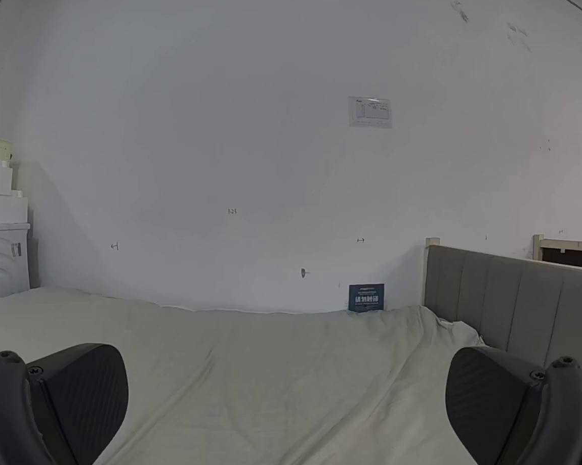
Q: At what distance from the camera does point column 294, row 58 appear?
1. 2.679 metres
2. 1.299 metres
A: 2. 1.299 metres
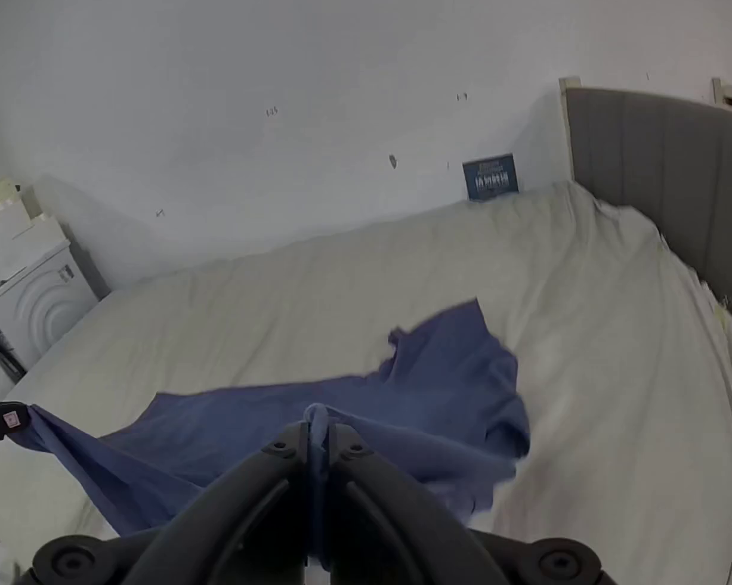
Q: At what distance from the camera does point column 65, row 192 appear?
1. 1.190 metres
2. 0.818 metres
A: 1. 1.190 metres
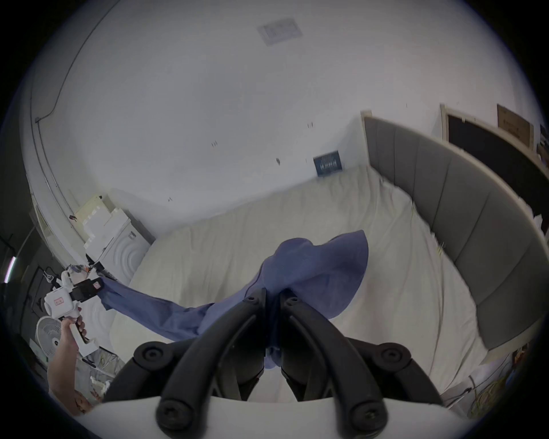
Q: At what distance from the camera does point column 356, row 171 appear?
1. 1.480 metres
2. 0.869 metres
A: 2. 0.869 metres
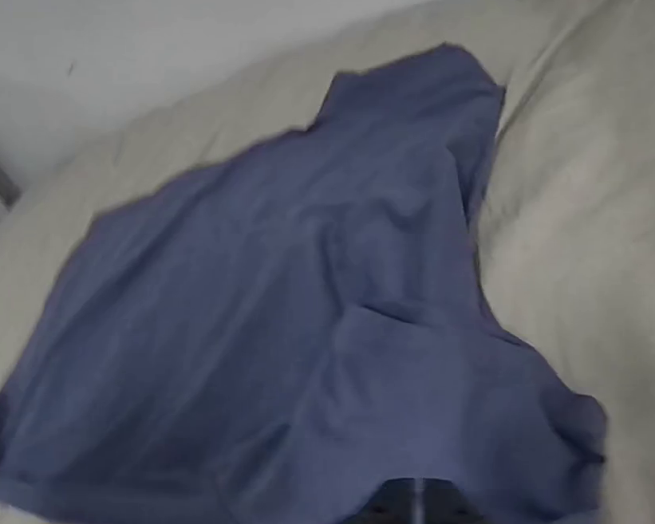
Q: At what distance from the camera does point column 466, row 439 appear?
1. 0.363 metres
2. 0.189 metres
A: 2. 0.189 metres
